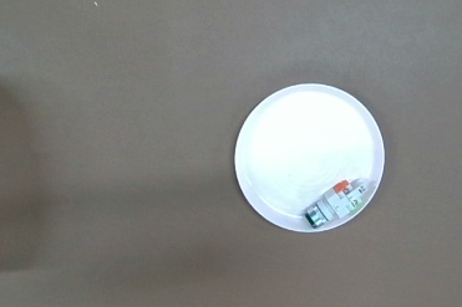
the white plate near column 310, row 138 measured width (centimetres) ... 18.5
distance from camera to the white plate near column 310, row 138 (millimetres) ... 604
